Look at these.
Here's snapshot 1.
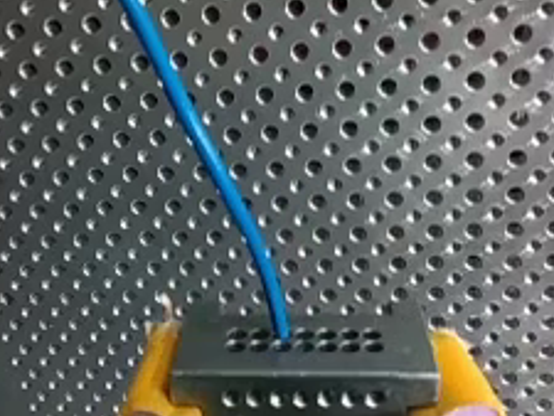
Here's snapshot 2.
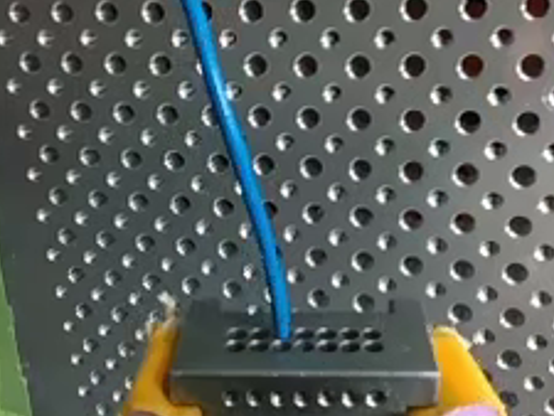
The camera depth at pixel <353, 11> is 27.1 centimetres.
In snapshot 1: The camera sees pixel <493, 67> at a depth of 34.4 centimetres.
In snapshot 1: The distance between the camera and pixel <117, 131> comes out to 39.2 centimetres.
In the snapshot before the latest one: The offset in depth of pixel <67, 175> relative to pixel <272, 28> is 6.1 centimetres.
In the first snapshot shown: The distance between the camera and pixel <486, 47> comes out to 34.0 centimetres.
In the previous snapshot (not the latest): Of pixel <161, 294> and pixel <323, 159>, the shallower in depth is pixel <323, 159>.
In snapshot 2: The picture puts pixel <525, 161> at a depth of 26.9 centimetres.
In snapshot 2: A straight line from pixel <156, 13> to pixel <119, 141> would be 5.7 centimetres long.
